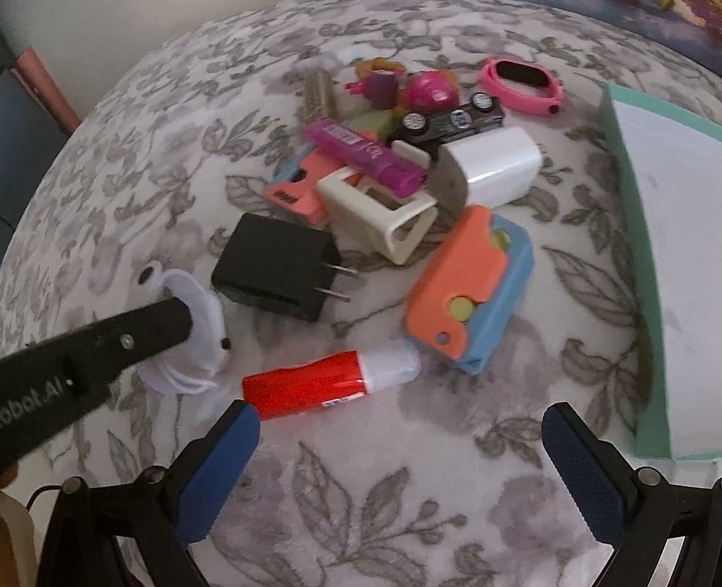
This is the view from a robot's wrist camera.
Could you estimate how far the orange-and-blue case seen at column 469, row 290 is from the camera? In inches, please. The orange-and-blue case seen at column 469, row 290 sits about 5.2 in away.
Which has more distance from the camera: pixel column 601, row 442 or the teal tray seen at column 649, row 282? The teal tray seen at column 649, row 282.
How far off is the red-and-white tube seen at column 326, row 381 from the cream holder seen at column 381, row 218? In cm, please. approx 7.1 cm
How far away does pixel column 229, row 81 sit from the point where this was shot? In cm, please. Its depth is about 29.4 cm.
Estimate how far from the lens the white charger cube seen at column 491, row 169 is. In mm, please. Maybe 133 mm.
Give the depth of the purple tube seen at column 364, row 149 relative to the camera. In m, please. The depth is 0.158 m.
